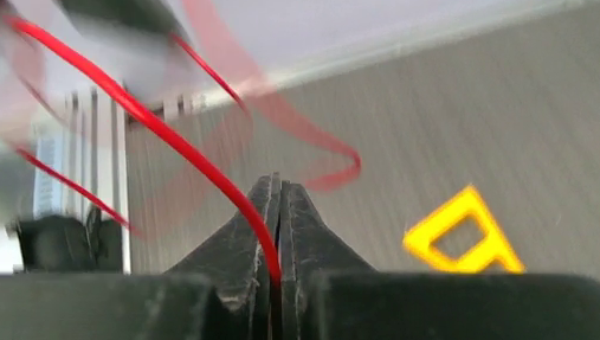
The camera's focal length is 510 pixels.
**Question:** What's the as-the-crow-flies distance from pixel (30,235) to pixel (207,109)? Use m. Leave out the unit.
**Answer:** 0.29

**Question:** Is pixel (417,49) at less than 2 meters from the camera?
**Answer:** yep

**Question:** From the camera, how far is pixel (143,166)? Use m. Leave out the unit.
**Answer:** 0.67

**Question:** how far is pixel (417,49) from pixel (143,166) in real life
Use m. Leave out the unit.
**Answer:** 0.40

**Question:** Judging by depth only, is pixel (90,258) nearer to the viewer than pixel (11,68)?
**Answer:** yep

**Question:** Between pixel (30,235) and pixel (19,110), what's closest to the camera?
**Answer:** pixel (30,235)

